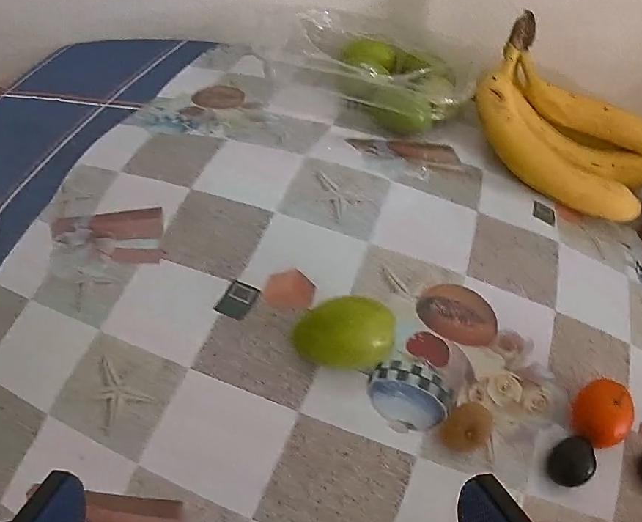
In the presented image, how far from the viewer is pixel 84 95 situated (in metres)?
0.433

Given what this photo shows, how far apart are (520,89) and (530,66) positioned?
0.081ft

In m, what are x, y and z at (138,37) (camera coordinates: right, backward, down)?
(-0.232, -0.524, -0.315)

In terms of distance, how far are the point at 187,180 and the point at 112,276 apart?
94mm

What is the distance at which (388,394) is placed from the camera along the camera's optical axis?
237mm

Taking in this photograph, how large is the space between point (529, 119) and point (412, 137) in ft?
0.350

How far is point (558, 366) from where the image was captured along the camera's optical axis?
0.822ft

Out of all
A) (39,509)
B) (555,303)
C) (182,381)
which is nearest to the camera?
(39,509)

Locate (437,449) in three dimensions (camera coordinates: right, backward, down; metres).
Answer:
(0.064, -0.218, 0.097)

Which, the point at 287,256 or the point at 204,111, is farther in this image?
the point at 204,111

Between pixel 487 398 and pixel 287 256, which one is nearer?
pixel 487 398

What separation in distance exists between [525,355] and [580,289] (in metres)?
0.078

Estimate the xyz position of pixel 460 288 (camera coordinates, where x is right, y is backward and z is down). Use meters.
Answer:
(0.090, -0.281, 0.015)

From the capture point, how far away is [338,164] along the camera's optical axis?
0.343m

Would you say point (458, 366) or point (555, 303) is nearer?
point (458, 366)

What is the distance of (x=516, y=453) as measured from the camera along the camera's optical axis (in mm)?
217

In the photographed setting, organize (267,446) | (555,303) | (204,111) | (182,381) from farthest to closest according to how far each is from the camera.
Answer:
(204,111) > (555,303) > (182,381) > (267,446)

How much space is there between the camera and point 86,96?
0.431m

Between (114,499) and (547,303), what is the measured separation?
11.42 inches

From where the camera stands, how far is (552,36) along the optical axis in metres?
0.368

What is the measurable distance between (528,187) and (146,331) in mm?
316

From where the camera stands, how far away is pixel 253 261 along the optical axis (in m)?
0.287

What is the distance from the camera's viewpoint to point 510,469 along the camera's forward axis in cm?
21.1
